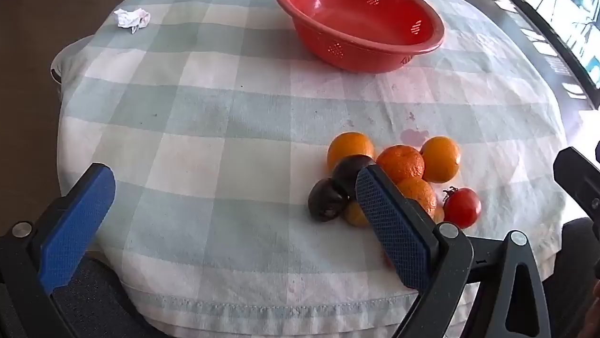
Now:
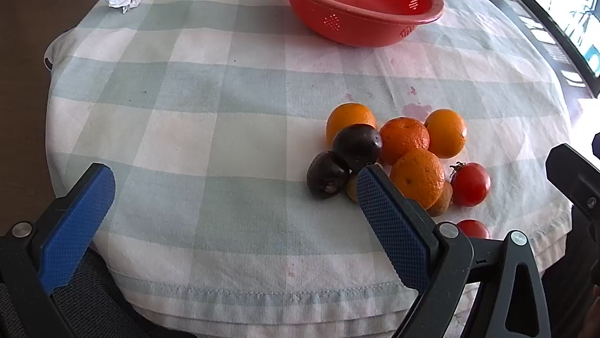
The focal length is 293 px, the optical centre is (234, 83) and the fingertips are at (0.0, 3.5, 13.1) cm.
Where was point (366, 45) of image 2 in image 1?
[368, 71]
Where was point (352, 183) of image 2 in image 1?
[350, 207]
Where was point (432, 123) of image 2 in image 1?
[428, 150]
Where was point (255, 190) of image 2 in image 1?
[260, 212]
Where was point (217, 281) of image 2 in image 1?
[224, 296]
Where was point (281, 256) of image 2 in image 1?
[283, 274]
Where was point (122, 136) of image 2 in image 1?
[134, 159]
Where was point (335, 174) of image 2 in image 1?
[334, 199]
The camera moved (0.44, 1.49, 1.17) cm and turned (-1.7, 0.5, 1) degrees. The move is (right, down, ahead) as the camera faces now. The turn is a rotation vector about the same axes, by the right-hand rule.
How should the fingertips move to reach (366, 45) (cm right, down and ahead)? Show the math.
Same point in image 1: (368, 71)
Lens distortion: too large to triangulate
Depth by eye ≈ 25.4 cm
Right of the camera ≈ 12.3 cm
Down from the camera ≈ -3.6 cm
Offset = (right, down, depth) - fingertips = (12.3, -3.6, 25.4) - (0.0, 3.5, 13.1) = (12.3, -7.1, 12.3) cm
Between the fingers? no
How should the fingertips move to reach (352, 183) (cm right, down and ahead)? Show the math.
Same point in image 1: (350, 207)
Lens distortion: too large to triangulate
Depth by eye ≈ 16.3 cm
Right of the camera ≈ 7.3 cm
Down from the camera ≈ 6.2 cm
Offset = (right, down, depth) - fingertips = (7.3, 6.2, 16.3) - (0.0, 3.5, 13.1) = (7.3, 2.7, 3.2) cm
Between the fingers? no
